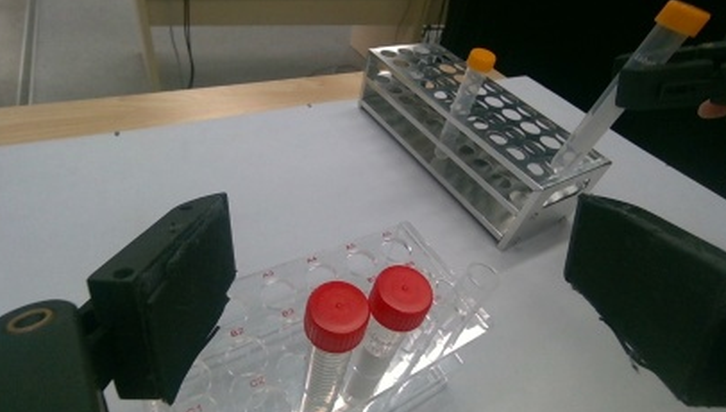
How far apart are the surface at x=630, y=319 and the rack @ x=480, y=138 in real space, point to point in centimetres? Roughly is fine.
26

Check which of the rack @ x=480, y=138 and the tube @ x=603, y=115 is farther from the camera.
rack

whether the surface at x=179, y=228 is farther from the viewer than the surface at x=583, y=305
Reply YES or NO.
NO

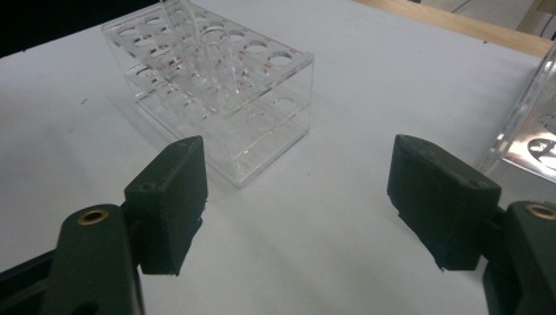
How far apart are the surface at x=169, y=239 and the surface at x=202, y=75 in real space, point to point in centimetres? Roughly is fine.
13

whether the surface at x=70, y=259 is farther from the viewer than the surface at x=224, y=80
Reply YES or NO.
NO

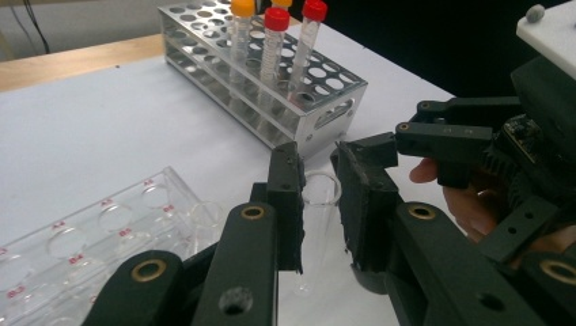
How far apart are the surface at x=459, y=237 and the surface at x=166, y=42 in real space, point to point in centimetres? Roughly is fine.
40

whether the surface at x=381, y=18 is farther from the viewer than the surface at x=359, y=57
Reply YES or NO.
YES

